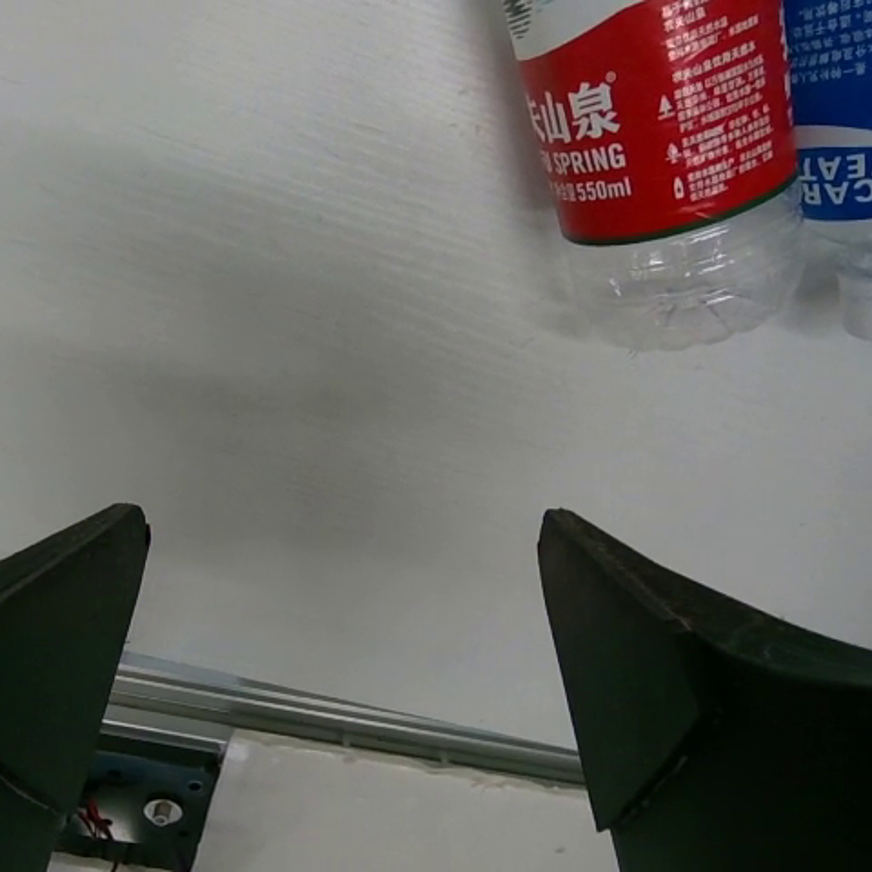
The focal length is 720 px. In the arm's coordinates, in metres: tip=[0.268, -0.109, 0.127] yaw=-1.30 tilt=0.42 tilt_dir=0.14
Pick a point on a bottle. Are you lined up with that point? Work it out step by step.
Bottle: pixel (658, 99)
Spot straight below the gripper: (332, 342)
Error right in the picture ≈ 0.076 m
Error up in the picture ≈ 0.080 m
Picture right, in the arm's axes = (cos(yaw), sin(yaw)) = (cos(-1.30), sin(-1.30)) = (0.267, -0.964)
Picture up, in the arm's axes = (-sin(yaw), cos(yaw)) = (0.964, 0.267)
Move = error right · picture right + error up · picture up = 0.076 · (0.267, -0.964) + 0.080 · (0.964, 0.267) = (0.097, -0.052) m
Target = tip + move = (0.268, -0.109) + (0.097, -0.052) = (0.365, -0.161) m
Length of the move = √(0.097² + (-0.052)²) = 0.110 m
Lined up (within 0.02 m)? 0.110 ≥ 0.02, so no
